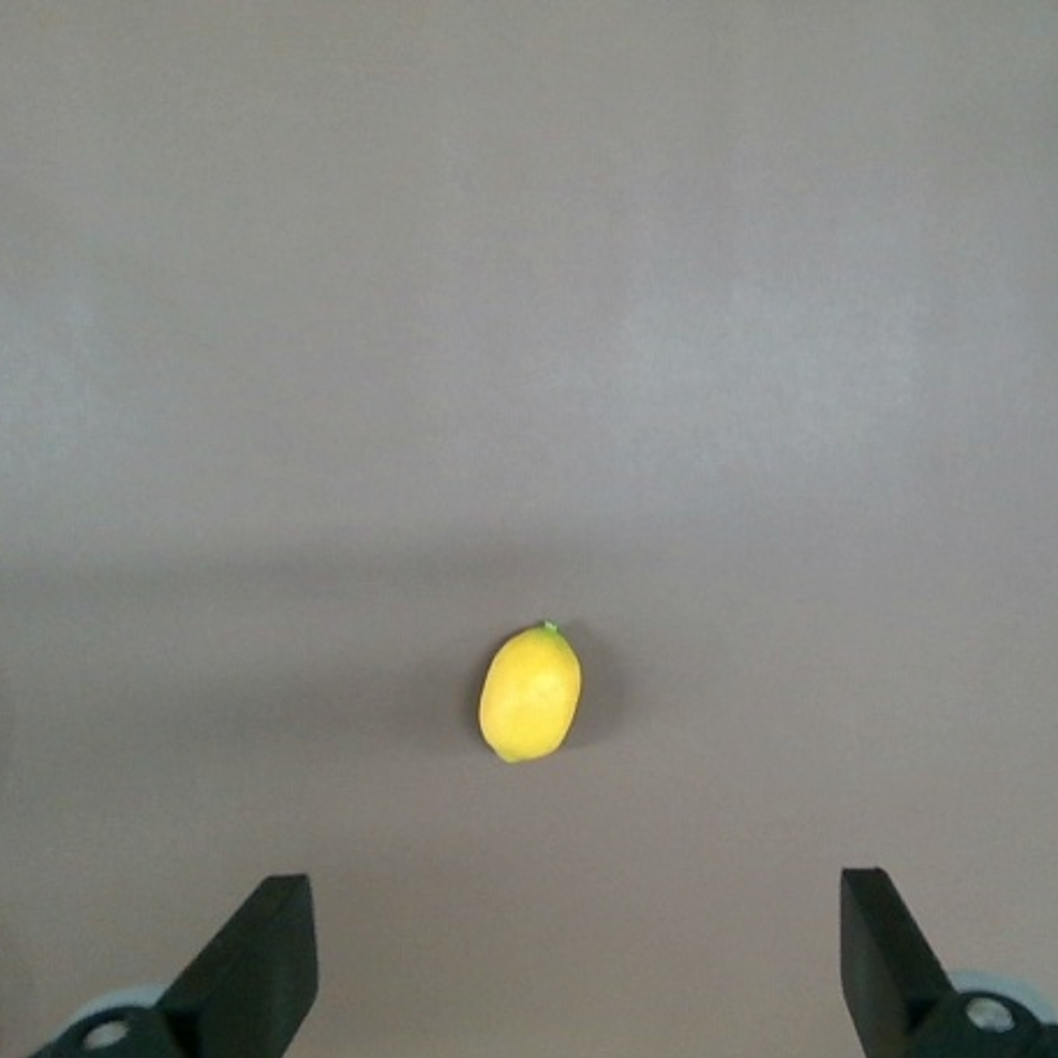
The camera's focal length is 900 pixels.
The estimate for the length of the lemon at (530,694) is 9 cm.
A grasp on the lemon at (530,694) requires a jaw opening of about 6 cm.
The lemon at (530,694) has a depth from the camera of 55 cm.
